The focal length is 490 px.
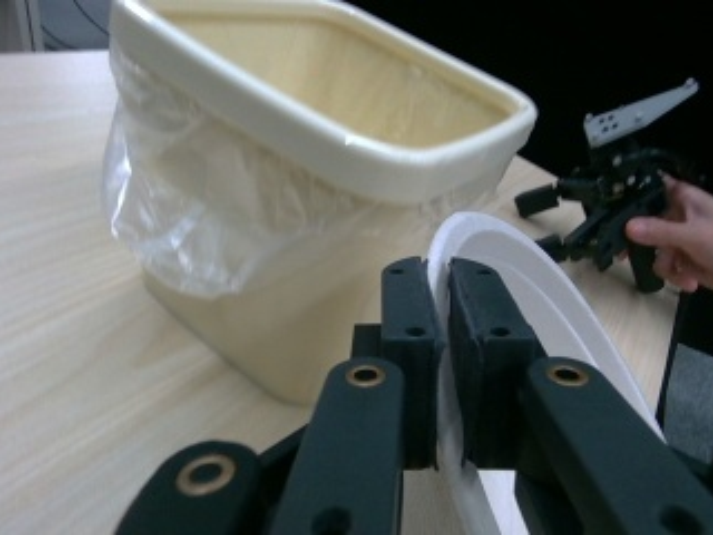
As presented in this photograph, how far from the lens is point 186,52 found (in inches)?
6.95

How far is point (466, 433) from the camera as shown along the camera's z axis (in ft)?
0.274

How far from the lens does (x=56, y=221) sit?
30.9 cm

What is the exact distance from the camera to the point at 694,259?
0.349m

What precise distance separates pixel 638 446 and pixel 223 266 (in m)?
0.164

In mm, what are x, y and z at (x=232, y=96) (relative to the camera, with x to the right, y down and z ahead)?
(-42, -58, 169)

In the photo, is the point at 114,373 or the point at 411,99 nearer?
the point at 114,373

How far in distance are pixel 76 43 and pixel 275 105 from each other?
2.237 meters

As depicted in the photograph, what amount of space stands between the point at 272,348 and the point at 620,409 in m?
0.186

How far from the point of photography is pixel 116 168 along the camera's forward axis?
210mm

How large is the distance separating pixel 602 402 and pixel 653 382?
335mm

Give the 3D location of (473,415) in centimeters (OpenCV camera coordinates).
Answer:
(2.0, 2.5, 8.0)

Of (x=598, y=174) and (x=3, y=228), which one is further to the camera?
(x=598, y=174)

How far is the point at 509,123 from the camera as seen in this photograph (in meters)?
0.222

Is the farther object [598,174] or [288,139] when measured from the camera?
[598,174]

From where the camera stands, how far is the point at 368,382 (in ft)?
0.230

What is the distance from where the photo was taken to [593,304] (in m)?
0.389

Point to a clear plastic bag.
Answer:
(194, 210)
